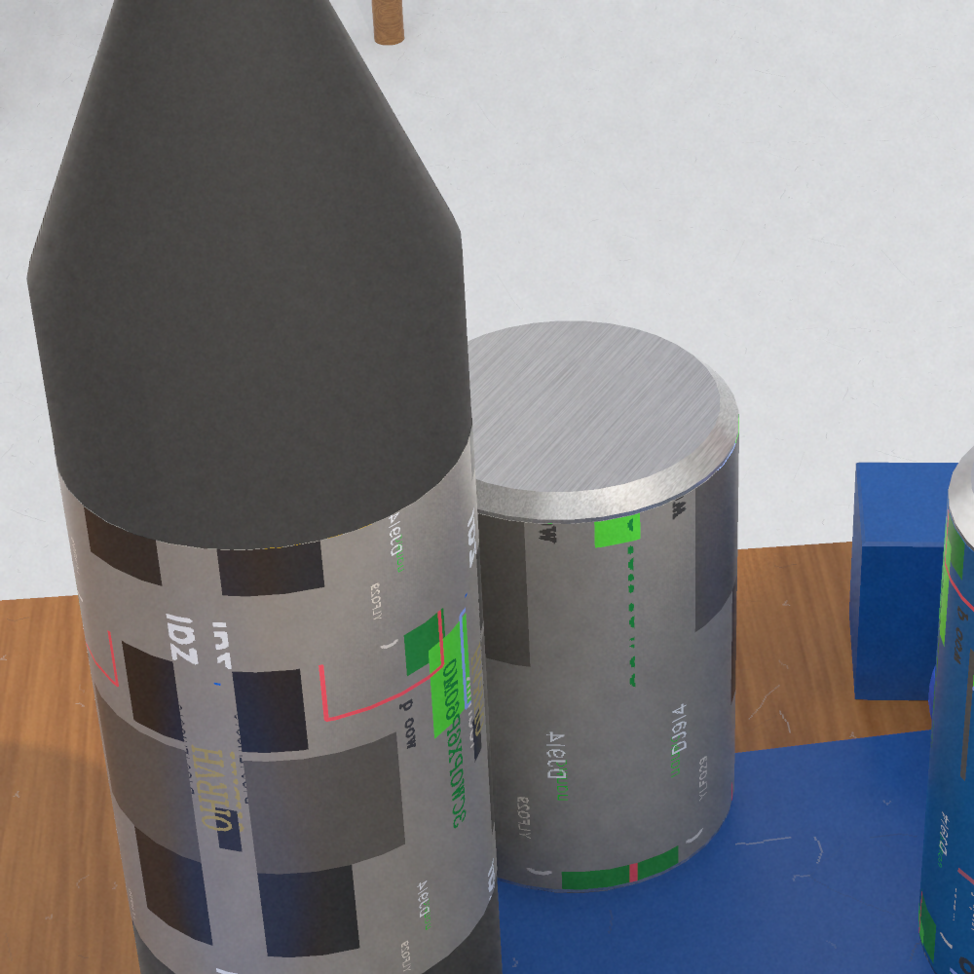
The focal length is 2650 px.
[INFO] the spot at (489, 857) observed depth: 2 ft
[INFO] the can at pixel (605, 599) depth value: 2 ft
[INFO] which nearer the spot at (322, 77) or the spot at (753, 235): The spot at (322, 77)
[INFO] lens-to-spot at (811, 402) distance: 6 ft
